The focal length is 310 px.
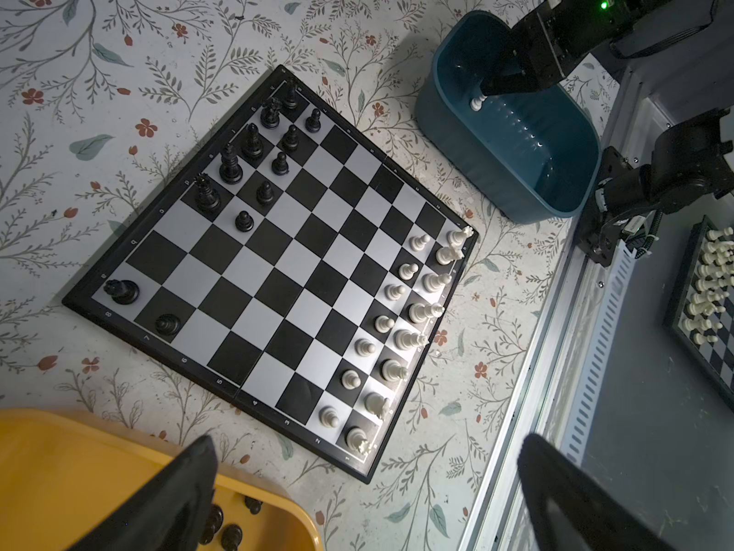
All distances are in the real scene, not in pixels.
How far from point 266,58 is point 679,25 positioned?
15.16 inches

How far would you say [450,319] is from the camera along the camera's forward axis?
0.36 metres

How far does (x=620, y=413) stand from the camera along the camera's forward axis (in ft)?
1.41

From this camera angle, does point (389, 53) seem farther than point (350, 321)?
Yes

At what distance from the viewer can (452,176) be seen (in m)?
0.40

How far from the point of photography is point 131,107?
0.28 metres

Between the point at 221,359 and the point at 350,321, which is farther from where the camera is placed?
the point at 350,321

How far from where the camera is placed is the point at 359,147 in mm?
340

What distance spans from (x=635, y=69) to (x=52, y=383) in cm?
93.7

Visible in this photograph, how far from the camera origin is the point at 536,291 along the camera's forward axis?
0.42 meters

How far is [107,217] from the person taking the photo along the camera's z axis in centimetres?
26.1

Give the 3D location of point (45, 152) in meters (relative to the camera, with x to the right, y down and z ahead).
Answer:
(-0.265, -0.095, 0.254)

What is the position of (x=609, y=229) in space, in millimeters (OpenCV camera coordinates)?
(365, -64, 464)

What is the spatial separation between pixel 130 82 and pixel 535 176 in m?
0.49

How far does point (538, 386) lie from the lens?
15.36 inches

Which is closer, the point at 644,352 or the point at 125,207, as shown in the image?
the point at 125,207

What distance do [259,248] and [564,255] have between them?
0.42 metres

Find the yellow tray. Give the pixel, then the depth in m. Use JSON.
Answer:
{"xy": [21, 477], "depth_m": 0.215}
